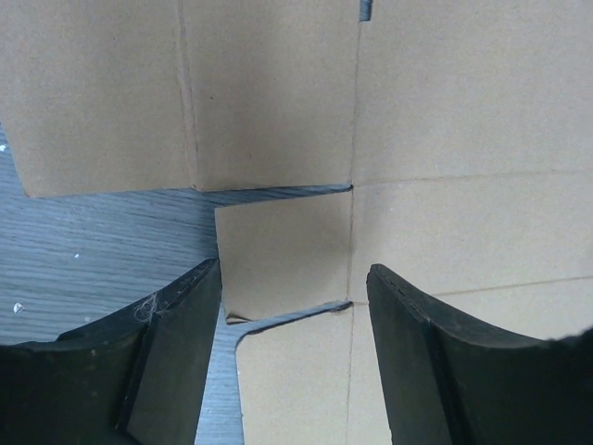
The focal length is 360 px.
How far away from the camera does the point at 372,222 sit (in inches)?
6.33

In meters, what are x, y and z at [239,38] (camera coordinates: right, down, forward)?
(-0.020, -0.064, 0.124)

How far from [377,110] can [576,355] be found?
0.117m

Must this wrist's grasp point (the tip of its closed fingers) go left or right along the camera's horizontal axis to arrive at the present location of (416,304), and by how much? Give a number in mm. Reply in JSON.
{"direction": "right", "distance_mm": 34}

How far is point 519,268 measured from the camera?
187 mm

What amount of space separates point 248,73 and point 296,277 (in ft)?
0.285

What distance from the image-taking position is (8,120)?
0.121 metres

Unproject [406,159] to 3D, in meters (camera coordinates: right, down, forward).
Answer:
(0.046, -0.027, 0.153)

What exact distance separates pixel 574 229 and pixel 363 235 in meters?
0.114

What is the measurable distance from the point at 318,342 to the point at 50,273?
12.2 centimetres

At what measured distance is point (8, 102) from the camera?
0.119 metres

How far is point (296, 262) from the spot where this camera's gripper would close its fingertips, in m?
0.012

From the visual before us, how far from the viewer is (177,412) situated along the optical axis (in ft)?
0.315

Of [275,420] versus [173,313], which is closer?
[173,313]

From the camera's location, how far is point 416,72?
140 mm

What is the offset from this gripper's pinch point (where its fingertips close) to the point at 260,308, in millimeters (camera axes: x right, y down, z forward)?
(-15, 22, 17)

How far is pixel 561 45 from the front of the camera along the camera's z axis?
146mm

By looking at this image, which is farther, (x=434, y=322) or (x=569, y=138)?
(x=569, y=138)

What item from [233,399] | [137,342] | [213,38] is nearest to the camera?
[137,342]

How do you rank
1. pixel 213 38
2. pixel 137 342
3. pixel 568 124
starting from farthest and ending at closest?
pixel 568 124 → pixel 213 38 → pixel 137 342

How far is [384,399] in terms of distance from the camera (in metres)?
0.120

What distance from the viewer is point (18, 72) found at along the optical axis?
0.382ft

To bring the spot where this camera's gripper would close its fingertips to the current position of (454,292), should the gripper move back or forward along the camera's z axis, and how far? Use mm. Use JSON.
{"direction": "forward", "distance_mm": 35}

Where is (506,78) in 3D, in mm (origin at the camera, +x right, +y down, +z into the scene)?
(86, -60, 147)

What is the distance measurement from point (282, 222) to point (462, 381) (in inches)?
3.94

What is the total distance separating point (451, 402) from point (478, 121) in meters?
0.123

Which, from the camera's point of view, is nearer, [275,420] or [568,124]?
[568,124]
